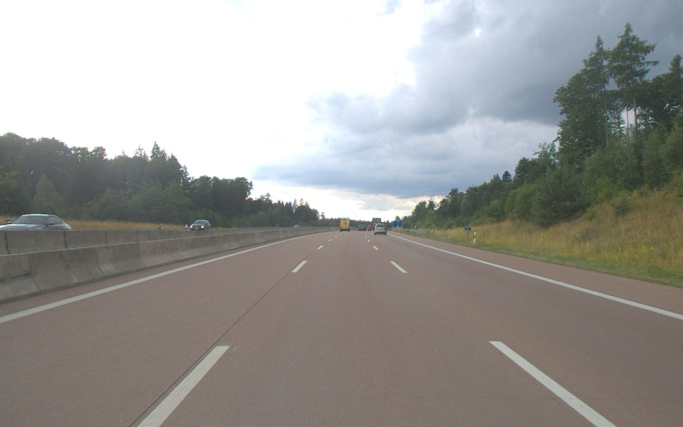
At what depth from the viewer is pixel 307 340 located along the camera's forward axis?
27.5 ft

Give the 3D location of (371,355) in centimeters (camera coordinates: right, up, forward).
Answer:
(35, -158, 747)

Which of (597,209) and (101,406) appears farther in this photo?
(597,209)

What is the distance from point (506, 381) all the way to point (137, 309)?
7.06 metres

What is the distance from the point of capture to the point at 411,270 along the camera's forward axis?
822 inches

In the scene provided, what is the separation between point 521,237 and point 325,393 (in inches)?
1710

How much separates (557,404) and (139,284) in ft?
39.7

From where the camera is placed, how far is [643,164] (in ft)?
167

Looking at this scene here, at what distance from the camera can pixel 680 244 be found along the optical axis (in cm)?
2586

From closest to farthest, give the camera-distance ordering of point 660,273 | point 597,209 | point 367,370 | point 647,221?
point 367,370, point 660,273, point 647,221, point 597,209

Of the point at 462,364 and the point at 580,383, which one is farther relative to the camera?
the point at 462,364

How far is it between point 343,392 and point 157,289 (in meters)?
9.45

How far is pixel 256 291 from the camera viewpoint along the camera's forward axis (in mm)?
14219

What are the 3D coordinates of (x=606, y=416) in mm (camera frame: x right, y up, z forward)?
(2127, -1556, 5101)

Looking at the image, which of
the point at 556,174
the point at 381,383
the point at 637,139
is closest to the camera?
the point at 381,383

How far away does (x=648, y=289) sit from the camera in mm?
15319

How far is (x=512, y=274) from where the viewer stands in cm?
1955

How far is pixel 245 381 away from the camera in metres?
6.12

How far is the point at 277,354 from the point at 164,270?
1318cm

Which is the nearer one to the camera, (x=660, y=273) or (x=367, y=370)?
(x=367, y=370)

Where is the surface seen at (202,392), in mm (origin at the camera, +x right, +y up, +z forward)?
(-1241, -1529, 5749)

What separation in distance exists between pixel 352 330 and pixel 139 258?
12.4 m

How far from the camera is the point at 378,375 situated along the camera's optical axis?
6.45 m
